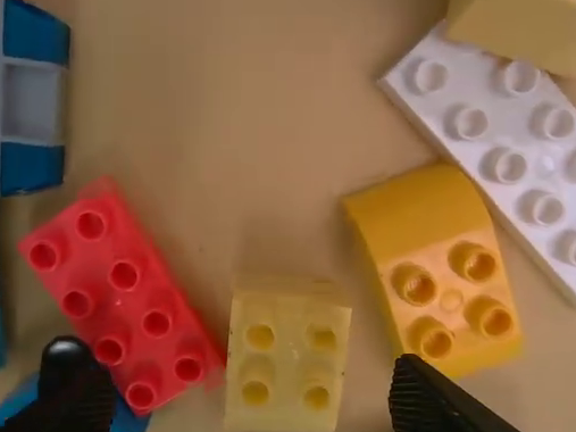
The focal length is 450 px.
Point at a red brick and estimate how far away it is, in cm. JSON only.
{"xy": [122, 298], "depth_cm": 12.8}
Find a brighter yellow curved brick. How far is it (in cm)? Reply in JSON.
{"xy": [436, 268], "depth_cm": 11.8}
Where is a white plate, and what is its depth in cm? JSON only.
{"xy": [508, 154], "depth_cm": 12.0}
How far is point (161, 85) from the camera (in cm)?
12.8
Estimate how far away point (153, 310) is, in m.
0.125
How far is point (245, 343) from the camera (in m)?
0.117
